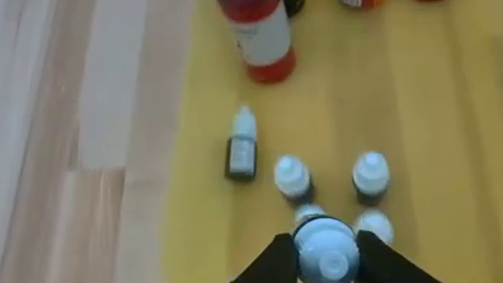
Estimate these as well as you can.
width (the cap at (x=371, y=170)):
1.9 cm.
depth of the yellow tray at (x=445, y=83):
26.3 cm.
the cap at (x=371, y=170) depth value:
21.5 cm.
